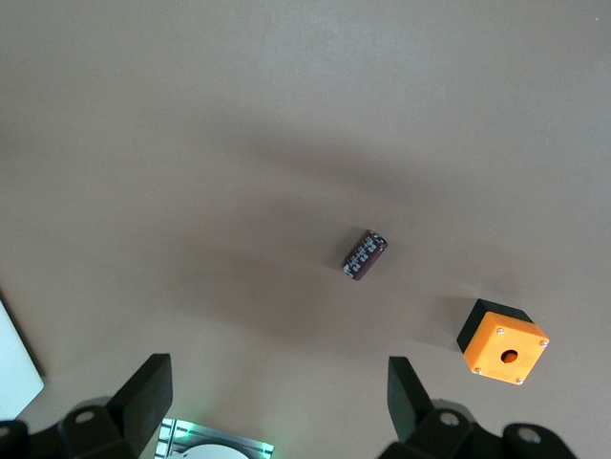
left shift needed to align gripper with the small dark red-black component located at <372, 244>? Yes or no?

no

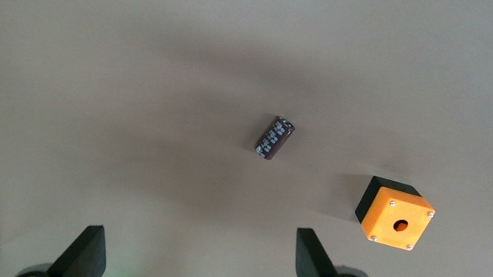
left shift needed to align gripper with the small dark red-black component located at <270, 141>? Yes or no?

no

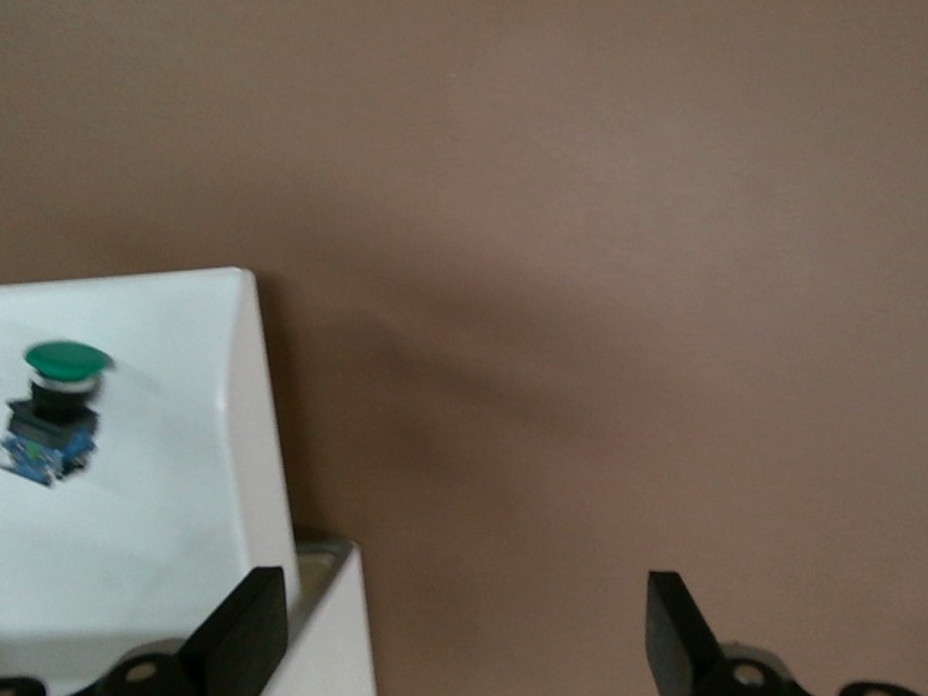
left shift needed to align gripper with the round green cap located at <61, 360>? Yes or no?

yes

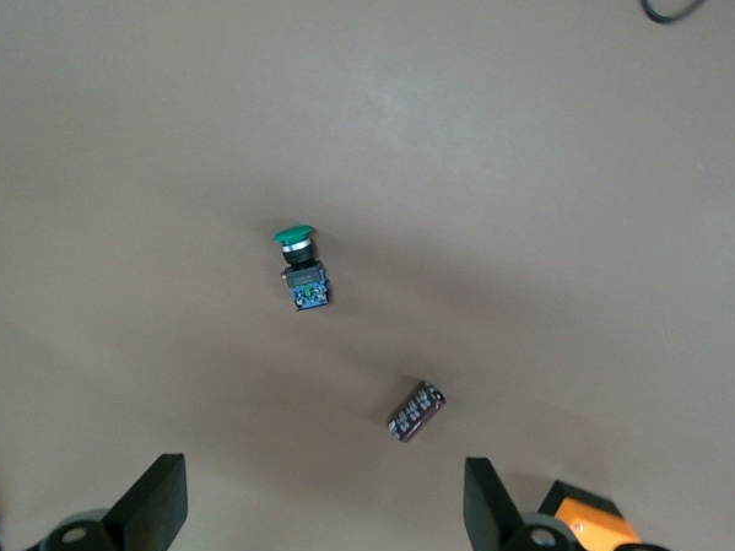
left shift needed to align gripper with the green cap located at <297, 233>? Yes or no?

yes

